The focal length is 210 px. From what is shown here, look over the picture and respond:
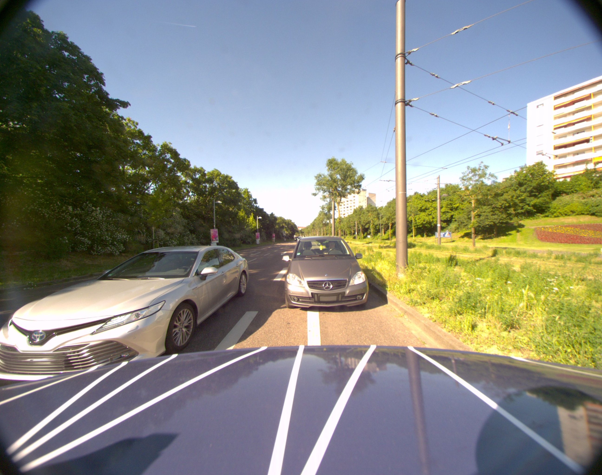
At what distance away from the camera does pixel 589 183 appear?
3684cm

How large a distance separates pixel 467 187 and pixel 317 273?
73.3 ft

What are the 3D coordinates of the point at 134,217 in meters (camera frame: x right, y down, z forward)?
(-15.52, -1.85, 19.80)

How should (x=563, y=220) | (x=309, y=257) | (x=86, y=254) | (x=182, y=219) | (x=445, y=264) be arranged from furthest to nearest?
(x=563, y=220) > (x=182, y=219) > (x=86, y=254) > (x=445, y=264) > (x=309, y=257)

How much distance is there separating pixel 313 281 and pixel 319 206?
28.7 m

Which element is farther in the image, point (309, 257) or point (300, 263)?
point (309, 257)

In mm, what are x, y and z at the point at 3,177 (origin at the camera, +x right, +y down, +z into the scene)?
(-14621, -2942, 10492)

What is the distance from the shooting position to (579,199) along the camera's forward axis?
33.3 metres

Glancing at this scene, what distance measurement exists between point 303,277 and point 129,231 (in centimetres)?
1955

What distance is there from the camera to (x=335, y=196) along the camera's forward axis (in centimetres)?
1792

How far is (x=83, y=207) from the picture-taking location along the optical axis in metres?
15.4

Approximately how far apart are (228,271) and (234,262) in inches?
25.0

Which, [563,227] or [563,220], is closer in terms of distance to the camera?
[563,227]

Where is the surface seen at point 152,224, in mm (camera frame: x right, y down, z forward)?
(-13042, -1139, 18588)

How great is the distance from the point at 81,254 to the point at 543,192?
58462 mm

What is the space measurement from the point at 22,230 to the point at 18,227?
210mm

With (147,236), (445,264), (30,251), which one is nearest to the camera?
(445,264)

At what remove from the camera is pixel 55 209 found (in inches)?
502

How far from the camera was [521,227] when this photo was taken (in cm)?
3471

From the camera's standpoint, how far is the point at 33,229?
12.0m

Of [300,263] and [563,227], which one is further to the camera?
[563,227]

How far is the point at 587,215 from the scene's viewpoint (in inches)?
1253

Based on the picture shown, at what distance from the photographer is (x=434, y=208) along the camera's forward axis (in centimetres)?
4673
